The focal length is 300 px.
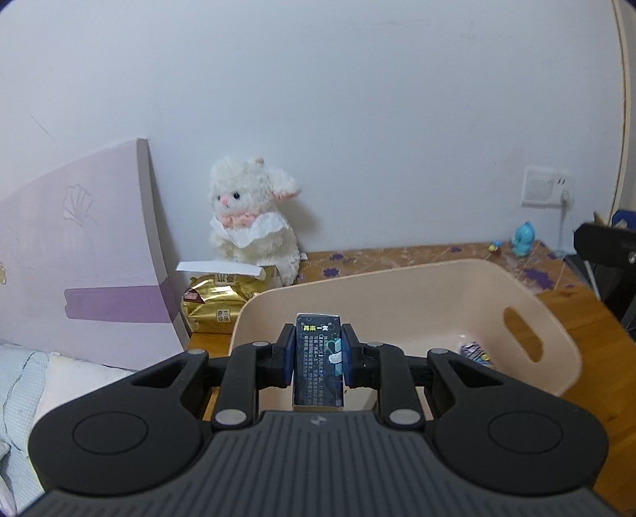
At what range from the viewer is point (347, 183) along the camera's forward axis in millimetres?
553

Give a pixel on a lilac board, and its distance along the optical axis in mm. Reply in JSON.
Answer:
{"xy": [80, 259], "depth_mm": 534}

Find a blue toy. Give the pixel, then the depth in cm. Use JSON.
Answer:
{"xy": [523, 239], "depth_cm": 51.9}

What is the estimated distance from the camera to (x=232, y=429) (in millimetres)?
57

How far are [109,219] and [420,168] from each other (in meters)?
0.640

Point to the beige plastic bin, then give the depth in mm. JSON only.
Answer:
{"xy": [557, 350], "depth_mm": 208}

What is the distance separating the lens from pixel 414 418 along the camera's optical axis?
0.195ft

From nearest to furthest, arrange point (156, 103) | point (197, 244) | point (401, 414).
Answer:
1. point (401, 414)
2. point (156, 103)
3. point (197, 244)

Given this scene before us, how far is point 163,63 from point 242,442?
2.054 feet

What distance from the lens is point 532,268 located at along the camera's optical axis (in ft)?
1.619

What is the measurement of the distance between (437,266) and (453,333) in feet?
0.359

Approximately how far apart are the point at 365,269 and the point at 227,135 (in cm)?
36.2

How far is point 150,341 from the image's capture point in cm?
60.7

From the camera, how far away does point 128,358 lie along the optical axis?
0.639 m

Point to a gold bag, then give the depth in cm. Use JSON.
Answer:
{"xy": [215, 302], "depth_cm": 41.2}

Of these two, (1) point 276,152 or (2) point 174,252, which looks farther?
(2) point 174,252

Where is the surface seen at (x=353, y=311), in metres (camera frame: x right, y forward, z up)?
(0.039, 0.336, -0.057)

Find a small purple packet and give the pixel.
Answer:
[475, 354]

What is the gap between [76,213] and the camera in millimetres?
501

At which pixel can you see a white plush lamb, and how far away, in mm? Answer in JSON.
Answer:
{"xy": [251, 223], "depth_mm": 465}

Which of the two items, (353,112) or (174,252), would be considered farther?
(174,252)

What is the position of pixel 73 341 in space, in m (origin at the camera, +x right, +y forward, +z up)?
(-0.728, 0.633, -0.236)

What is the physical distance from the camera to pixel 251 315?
11.59 inches
